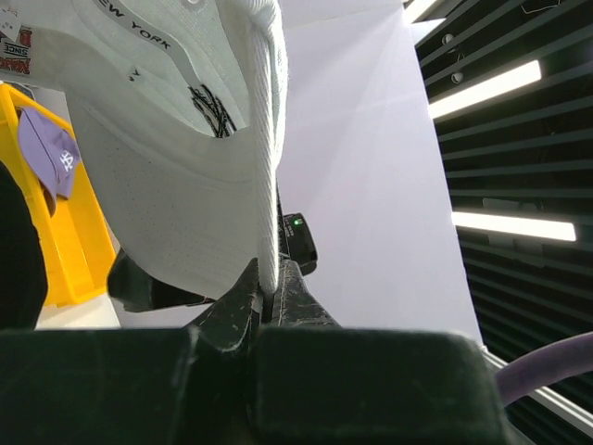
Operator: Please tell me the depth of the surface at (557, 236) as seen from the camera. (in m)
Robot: 1.985 metres or so.
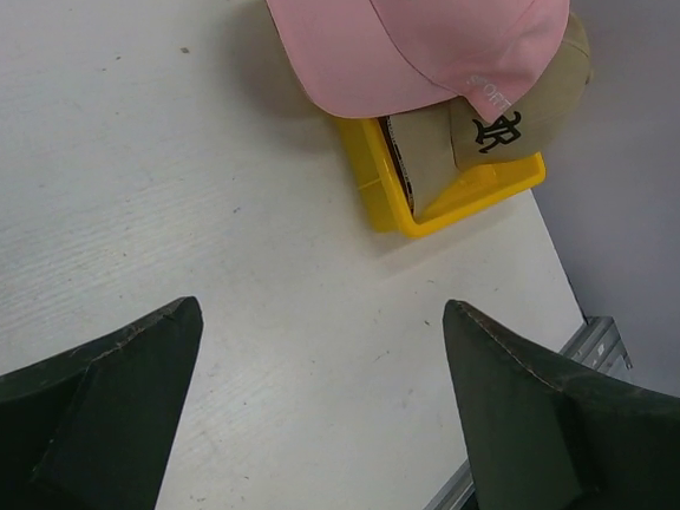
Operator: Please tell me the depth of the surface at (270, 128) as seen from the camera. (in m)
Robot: 0.424 metres or so.
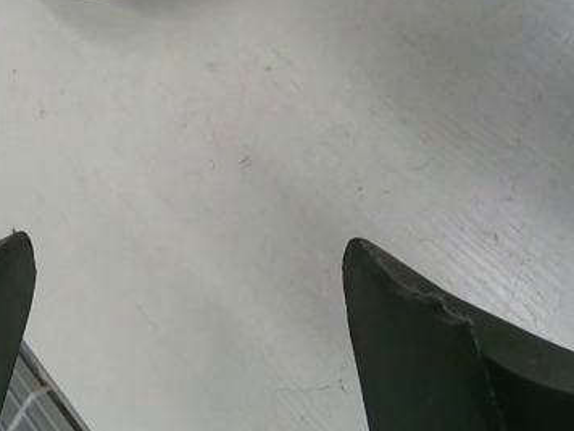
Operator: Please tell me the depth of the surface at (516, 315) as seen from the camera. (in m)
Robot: 0.257 metres or so.
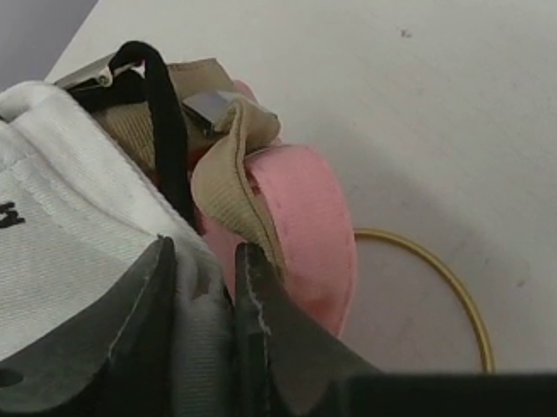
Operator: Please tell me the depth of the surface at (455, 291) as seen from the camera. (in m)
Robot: 0.308 metres or so.
